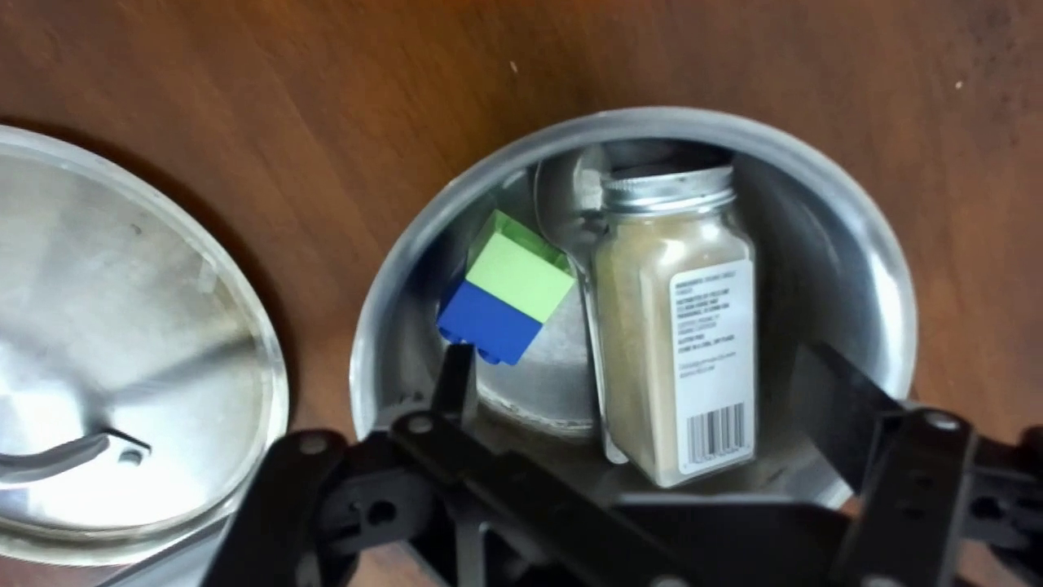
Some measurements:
From the lens, the bottle at pixel (x=675, y=282) is about 18.0 centimetres away.
The span of the bottle at pixel (x=675, y=282) along its longest direction is 10.3 centimetres.
For the steel lid at pixel (x=143, y=368) versus the metal spoon at pixel (x=566, y=192), the deeper object is the steel lid.
The camera sees the silver pot at pixel (x=838, y=298) at a depth of 18.3 centimetres.
The span of the bottle at pixel (x=675, y=282) from edge to edge is 5.1 centimetres.
